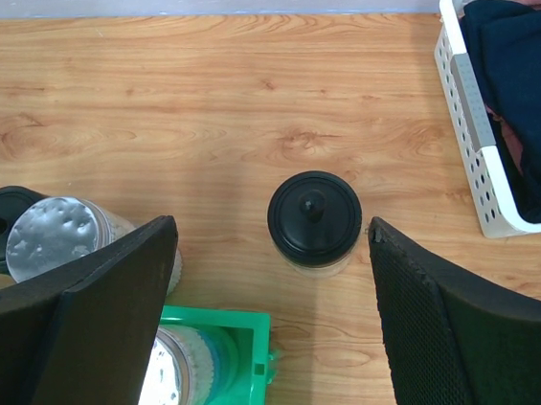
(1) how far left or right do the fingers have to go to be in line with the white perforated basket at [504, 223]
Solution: 0.169 m right.
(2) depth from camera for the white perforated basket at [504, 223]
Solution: 0.305 m.
